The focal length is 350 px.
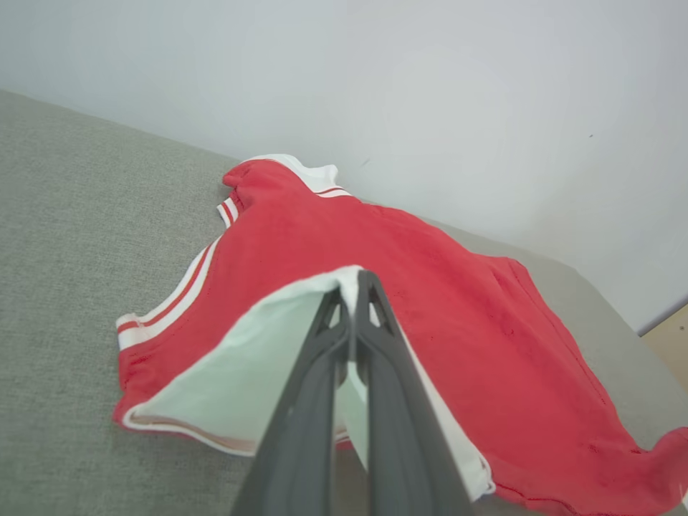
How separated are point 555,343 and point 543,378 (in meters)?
0.053

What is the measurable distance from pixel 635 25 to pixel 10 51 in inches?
35.50

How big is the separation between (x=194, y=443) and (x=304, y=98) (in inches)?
19.36

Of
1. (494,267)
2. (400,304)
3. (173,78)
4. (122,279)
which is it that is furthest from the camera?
(173,78)

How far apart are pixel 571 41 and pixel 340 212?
50.3 cm

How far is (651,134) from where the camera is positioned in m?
0.674

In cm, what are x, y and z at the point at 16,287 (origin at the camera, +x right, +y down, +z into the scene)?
(-18.3, 1.6, 18.7)

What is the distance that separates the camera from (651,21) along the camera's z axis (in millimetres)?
539

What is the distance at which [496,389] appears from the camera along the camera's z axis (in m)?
0.277

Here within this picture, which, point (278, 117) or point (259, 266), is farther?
point (278, 117)

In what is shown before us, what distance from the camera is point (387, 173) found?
2.075 ft

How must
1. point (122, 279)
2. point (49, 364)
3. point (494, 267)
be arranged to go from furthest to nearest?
1. point (494, 267)
2. point (122, 279)
3. point (49, 364)

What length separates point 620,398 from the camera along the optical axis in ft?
1.183

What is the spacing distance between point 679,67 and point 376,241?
691 mm

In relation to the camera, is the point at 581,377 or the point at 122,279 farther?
the point at 581,377

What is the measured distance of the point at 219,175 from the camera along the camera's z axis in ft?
1.187

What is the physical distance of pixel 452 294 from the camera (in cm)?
35.7

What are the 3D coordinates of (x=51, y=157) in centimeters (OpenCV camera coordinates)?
(-23.8, -8.2, 27.8)

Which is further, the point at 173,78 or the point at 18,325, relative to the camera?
the point at 173,78

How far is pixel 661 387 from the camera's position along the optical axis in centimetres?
42.6

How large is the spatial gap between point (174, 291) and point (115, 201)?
0.332 feet

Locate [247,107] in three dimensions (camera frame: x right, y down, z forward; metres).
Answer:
(-0.143, -0.223, 0.523)

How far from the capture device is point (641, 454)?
0.870 feet
